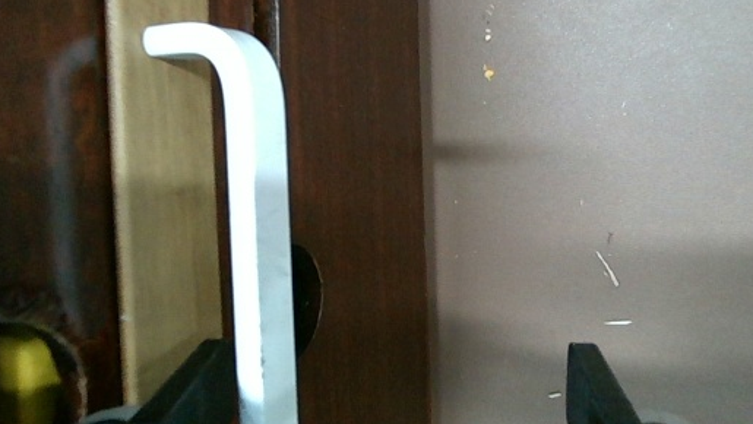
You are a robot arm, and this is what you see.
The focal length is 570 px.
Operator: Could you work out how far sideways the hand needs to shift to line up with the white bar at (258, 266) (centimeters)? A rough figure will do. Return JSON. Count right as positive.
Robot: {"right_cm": -3}
